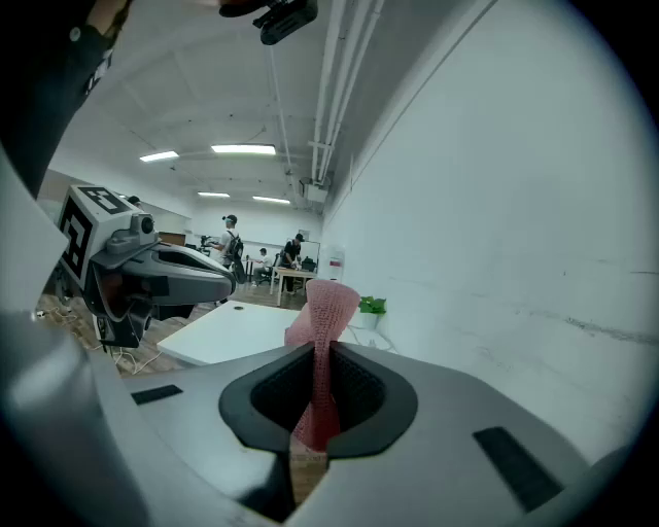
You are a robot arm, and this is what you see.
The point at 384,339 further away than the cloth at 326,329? yes
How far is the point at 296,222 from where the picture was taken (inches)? About 189.3 inches from the camera.
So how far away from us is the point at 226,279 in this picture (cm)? About 13.4 centimetres from the camera.
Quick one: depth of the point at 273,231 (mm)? 4691 millimetres, roughly.
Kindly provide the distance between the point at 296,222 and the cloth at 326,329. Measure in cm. The distance is about 500.0 centimetres.
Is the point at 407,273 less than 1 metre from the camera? yes
